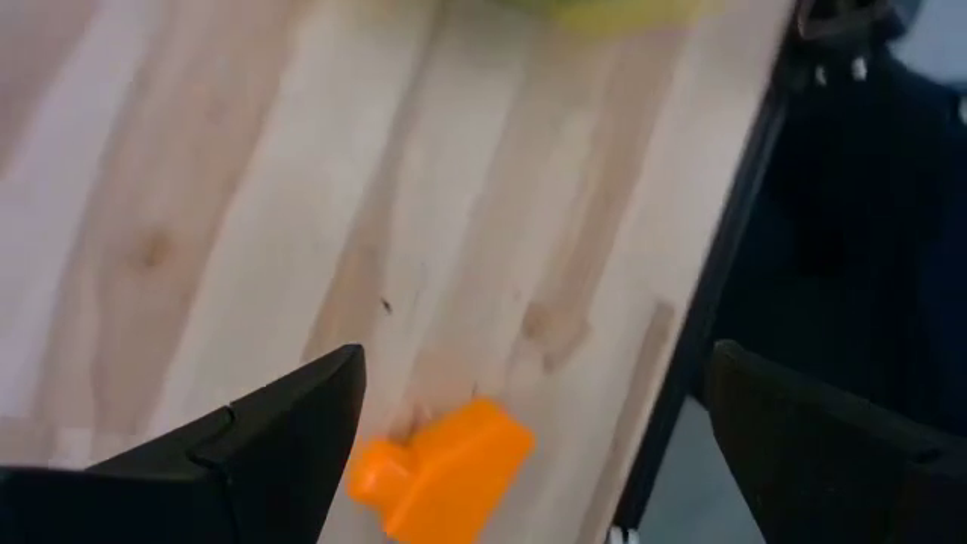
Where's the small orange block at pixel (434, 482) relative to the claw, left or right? left
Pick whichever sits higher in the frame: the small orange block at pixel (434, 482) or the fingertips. the fingertips
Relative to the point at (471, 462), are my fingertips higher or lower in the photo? higher
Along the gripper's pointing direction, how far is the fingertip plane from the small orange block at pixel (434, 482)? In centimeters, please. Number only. 6.2
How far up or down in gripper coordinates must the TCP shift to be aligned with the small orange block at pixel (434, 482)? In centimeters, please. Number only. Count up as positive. -9.2
